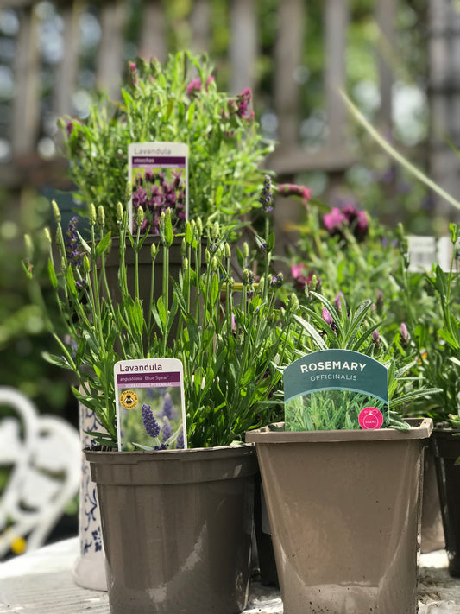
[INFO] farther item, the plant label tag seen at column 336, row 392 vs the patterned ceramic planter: The patterned ceramic planter.
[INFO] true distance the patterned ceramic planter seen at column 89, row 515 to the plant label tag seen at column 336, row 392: 11 inches.
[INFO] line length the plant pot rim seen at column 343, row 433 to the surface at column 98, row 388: 7 inches.
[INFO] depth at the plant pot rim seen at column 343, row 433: 28 inches.
